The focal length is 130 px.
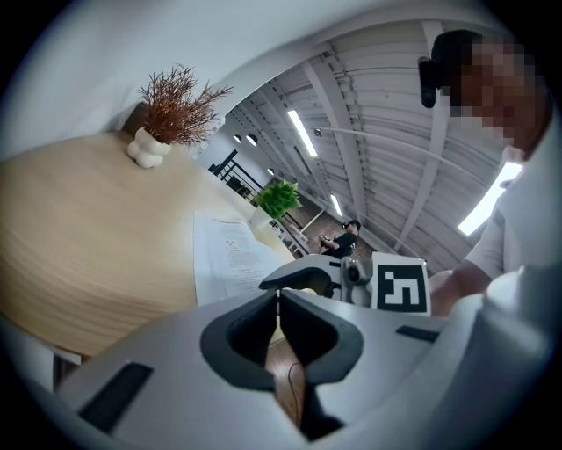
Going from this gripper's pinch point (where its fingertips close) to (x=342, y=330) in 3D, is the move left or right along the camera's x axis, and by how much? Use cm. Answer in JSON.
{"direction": "right", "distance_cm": 2.1}

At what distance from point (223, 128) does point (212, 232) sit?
6006 millimetres

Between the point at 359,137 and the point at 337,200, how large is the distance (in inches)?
90.57

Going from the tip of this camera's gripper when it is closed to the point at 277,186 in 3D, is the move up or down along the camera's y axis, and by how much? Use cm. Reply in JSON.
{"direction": "up", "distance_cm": 23.9}

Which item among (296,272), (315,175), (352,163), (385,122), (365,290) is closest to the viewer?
(365,290)

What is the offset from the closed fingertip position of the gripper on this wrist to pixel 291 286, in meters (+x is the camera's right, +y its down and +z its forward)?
(0.009, 0.034, 0.069)

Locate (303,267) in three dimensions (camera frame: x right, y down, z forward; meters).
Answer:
(0.032, 0.059, 0.176)

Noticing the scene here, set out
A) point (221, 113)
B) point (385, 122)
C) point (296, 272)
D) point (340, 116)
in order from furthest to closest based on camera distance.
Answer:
point (340, 116)
point (385, 122)
point (221, 113)
point (296, 272)

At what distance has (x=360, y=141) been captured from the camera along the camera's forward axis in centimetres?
212.5

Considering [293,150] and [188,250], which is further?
[293,150]

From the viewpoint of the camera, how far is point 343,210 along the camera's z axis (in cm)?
447.5

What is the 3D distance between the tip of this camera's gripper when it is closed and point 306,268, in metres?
0.071

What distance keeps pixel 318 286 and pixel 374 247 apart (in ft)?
16.199

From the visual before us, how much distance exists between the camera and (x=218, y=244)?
278 millimetres

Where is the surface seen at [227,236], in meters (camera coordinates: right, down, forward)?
(-0.129, 0.030, 0.316)

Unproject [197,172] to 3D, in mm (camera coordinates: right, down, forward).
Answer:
(-427, -269, 596)

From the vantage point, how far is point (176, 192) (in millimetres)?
312

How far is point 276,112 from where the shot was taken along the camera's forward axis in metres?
2.970

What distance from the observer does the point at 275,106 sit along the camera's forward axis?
2.803 meters

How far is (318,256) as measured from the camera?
0.609 ft

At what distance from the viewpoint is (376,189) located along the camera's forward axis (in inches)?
111.40

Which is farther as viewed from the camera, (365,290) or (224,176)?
(224,176)

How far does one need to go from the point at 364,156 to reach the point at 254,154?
424.5 centimetres

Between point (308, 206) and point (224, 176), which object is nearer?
point (224, 176)

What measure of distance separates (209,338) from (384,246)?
511.7cm

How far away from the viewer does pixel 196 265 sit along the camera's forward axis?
0.651 ft

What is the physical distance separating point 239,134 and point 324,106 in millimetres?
4239
